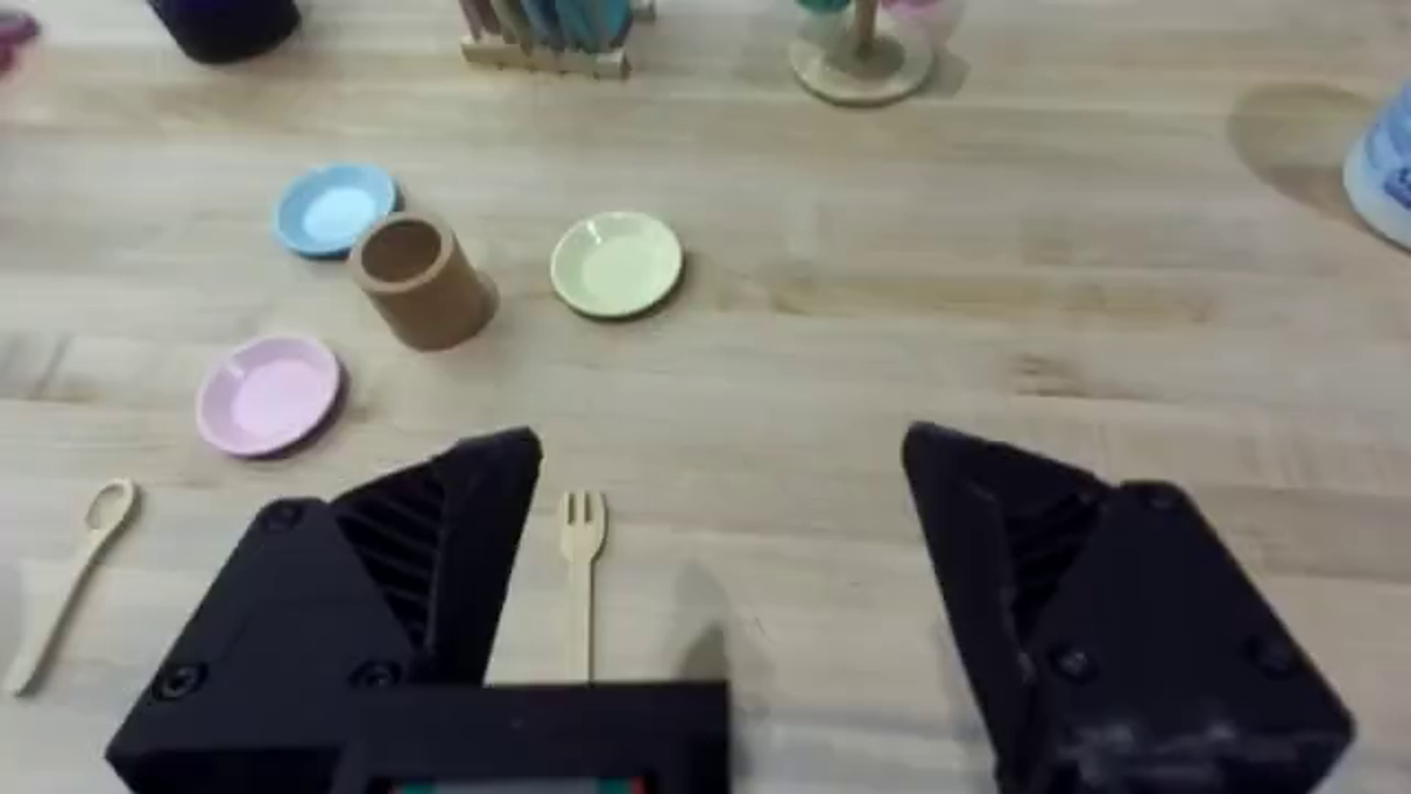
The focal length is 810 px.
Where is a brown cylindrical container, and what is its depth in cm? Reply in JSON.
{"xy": [419, 279], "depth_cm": 42.7}
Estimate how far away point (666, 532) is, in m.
0.410
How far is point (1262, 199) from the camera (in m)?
0.499
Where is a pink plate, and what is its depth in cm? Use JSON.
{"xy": [267, 398], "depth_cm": 45.7}
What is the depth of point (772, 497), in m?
0.416
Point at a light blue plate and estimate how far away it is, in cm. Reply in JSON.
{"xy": [340, 197], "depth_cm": 53.6}
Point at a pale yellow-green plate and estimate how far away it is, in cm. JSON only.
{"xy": [614, 267], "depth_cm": 49.4}
